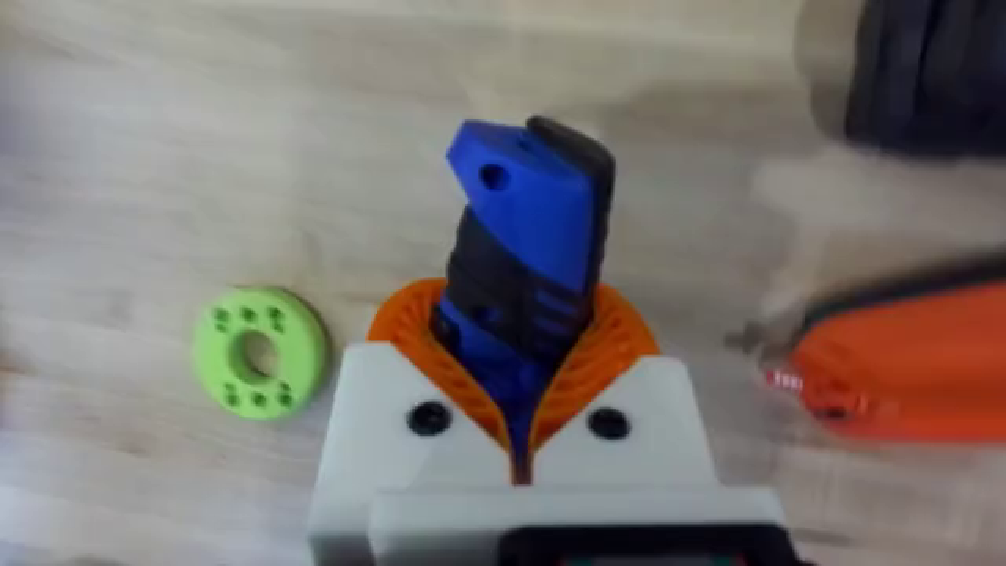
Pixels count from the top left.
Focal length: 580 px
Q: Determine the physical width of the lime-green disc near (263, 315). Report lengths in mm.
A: roughly 91 mm
